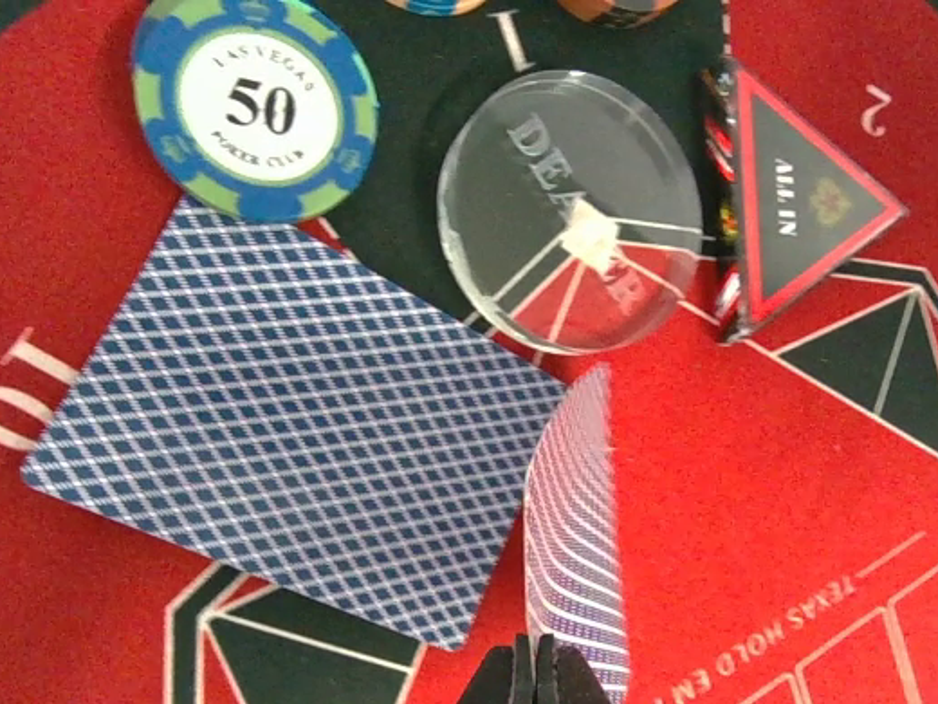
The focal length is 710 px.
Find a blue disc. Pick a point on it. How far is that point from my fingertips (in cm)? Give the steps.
Where the fingertips would meet: pixel (536, 682), depth ≈ 9.6 cm
Blue disc: pixel (258, 109), depth ≈ 12.4 cm
Ahead = object depth - fingertip depth = 12.4 - 9.6 = 2.8 cm
Right of the fingertips ≈ -4.9 cm
Down from the fingertips ≈ -9.1 cm
Distance = √(ahead² + right² + down²) = √(2.8² + (-4.9)² + (-9.1)²) = 10.7 cm
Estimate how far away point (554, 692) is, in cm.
7.5
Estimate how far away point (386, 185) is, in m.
0.143
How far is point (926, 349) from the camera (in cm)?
20.7
